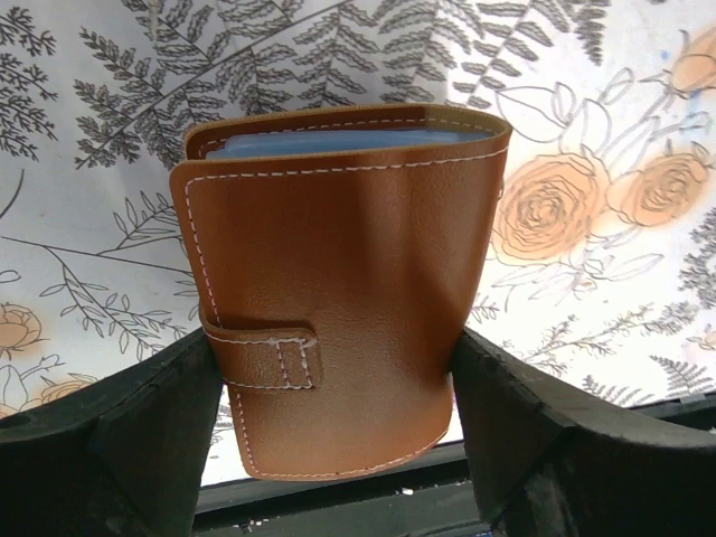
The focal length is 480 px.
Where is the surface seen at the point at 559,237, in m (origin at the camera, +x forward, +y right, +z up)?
(0.164, 0.068, 0.010)

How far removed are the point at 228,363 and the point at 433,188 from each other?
6.7 centimetres

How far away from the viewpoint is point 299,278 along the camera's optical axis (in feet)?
0.354

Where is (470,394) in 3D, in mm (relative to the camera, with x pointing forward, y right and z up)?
(127, 30, -33)

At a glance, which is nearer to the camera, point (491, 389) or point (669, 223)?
point (491, 389)

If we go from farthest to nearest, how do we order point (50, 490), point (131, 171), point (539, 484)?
point (131, 171), point (539, 484), point (50, 490)

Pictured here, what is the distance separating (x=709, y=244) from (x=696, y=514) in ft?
0.527

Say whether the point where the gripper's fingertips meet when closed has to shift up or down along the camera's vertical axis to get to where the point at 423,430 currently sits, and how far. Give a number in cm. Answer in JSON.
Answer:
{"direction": "down", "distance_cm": 2.8}

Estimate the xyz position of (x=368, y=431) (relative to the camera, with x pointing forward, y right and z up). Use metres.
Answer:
(0.135, 0.003, -0.046)

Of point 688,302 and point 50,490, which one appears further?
point 688,302

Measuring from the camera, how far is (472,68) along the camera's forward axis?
5.02 inches

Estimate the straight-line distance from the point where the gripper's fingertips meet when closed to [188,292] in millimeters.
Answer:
48

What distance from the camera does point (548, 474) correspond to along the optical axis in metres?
0.080

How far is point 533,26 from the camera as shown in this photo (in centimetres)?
12.4

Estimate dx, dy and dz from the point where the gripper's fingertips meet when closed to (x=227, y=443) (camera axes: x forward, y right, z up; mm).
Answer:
(45, -46, -51)

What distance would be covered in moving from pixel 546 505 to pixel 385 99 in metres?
0.100

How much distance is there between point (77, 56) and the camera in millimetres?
109

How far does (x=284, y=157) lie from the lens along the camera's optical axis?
9.5cm

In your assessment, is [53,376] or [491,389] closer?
[491,389]

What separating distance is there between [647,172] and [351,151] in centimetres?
11.1

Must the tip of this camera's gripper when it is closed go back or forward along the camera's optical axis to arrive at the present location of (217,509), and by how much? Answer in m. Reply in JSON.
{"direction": "forward", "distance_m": 0.072}

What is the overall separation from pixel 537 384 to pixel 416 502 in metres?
0.175

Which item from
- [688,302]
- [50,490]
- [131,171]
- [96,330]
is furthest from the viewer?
[688,302]

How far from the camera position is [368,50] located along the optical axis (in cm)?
12.0

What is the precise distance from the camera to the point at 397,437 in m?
0.140

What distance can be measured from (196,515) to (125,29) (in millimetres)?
204

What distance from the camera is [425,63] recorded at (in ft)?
0.409
